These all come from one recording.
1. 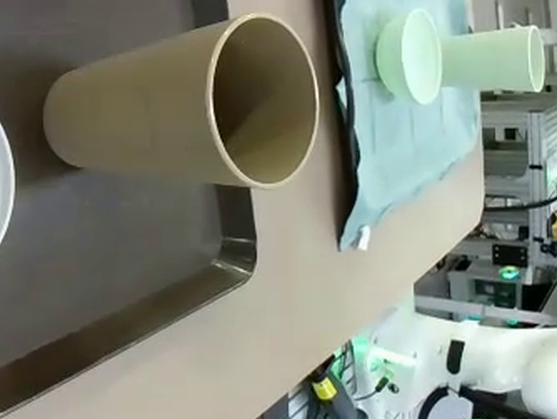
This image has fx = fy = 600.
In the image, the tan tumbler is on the left.
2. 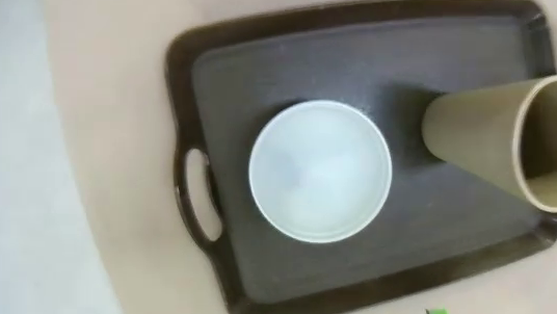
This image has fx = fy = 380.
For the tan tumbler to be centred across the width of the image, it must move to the left.
